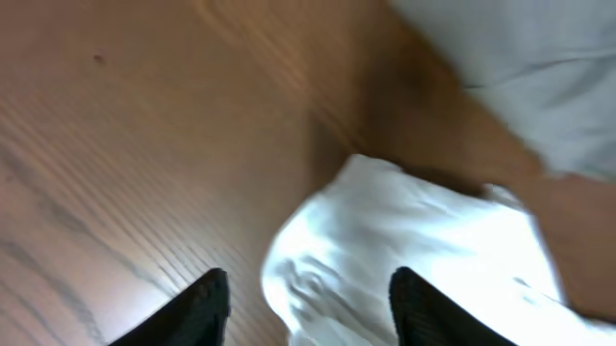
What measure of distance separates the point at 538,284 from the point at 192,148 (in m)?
0.337

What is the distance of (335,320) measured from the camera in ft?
0.862

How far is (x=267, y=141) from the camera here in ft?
0.883

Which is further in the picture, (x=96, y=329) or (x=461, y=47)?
(x=461, y=47)

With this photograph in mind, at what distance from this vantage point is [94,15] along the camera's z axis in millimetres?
258

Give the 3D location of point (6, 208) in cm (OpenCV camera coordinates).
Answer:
(-23.0, 2.6, 23.5)

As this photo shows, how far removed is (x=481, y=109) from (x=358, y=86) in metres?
0.126

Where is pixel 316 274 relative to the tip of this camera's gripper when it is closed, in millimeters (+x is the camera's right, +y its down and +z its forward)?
(6, 51, 168)

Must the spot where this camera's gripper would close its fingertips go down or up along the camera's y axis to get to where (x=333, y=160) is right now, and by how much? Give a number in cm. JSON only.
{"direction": "up", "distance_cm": 4.5}

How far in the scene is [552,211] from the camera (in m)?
0.305

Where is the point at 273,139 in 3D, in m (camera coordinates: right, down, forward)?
(-0.031, -0.029, 0.270)

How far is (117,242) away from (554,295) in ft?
1.280

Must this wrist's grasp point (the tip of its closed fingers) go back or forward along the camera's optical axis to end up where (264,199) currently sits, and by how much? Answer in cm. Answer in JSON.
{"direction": "forward", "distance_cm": 16.9}

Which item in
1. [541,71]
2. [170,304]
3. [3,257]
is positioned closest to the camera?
[170,304]

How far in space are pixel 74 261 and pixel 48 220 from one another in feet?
0.124

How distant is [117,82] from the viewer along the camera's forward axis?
25.5cm

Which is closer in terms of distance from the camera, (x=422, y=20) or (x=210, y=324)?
(x=210, y=324)

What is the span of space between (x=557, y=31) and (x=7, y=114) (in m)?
0.456

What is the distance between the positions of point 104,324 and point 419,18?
365mm

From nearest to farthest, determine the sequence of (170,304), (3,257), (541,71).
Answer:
(170,304)
(3,257)
(541,71)

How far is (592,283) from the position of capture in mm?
304

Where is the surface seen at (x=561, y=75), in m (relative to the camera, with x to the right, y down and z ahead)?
(0.216, -0.085, 0.266)

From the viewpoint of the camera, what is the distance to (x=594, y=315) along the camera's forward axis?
0.989 ft

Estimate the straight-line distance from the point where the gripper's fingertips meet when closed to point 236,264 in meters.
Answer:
0.176

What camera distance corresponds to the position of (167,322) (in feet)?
0.200

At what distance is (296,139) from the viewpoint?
0.273 meters

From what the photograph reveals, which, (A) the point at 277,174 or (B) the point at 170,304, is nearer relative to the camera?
(B) the point at 170,304
